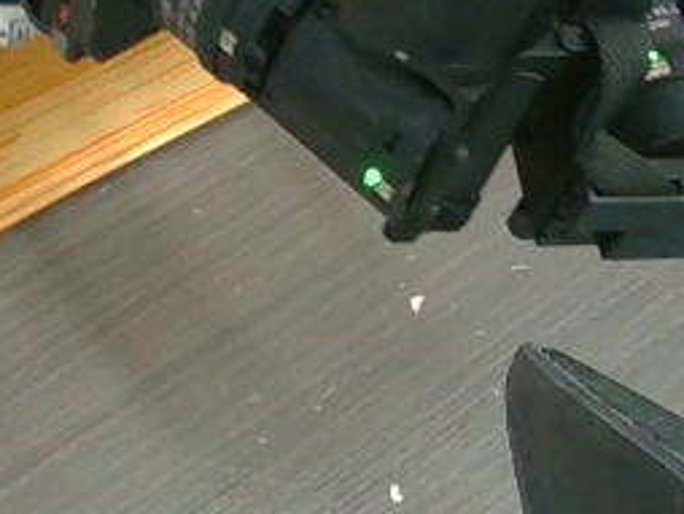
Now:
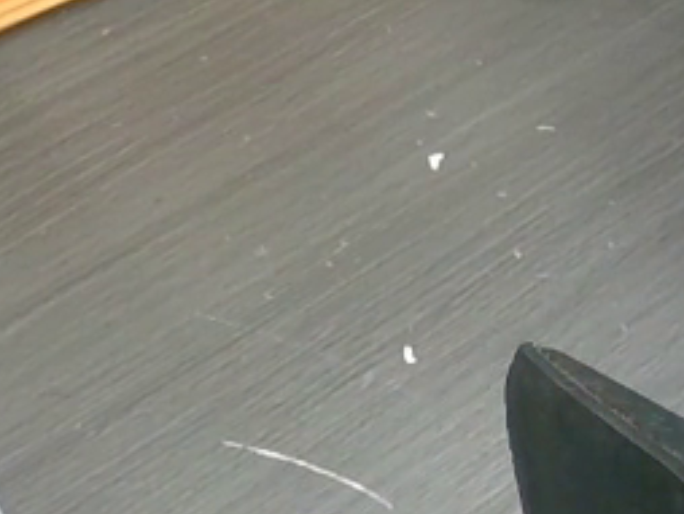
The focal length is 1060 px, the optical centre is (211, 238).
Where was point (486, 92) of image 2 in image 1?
[463, 235]
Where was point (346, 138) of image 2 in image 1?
[332, 284]
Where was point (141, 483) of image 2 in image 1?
out of view
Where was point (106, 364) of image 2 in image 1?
[111, 511]
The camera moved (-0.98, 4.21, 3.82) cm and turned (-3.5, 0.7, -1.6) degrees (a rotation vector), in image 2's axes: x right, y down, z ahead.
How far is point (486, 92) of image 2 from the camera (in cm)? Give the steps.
Same point in image 1: (463, 235)
Lens distortion: small
With the camera's turn undone = (463, 235) rotated by (3.5, -0.7, 1.6) degrees = (451, 177)
Shift in y = 177 - 92 = 85 px
Pixels from centre = 177 - 238 = -61 px
Depth = (focal length * move down - pixels from centre * move ahead) / shift = (1060 * 4.21 - (-61) * 3.82) / 85 = (4462.6 - (-233.02)) / 85 = 4695.62 / 85 = 55.2 cm
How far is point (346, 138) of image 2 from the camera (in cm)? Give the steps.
Same point in image 1: (332, 284)
Lens distortion: small
With the camera's turn undone = (332, 284) rotated by (3.5, -0.7, 1.6) degrees = (318, 222)
Shift in y = 222 - 138 = 84 px
Pixels from centre = 222 - 238 = -16 px
Depth = (focal length * move down - pixels from centre * move ahead) / shift = (1060 * 4.21 - (-16) * 3.82) / 84 = (4462.6 - (-61.12)) / 84 = 4523.72 / 84 = 53.9 cm
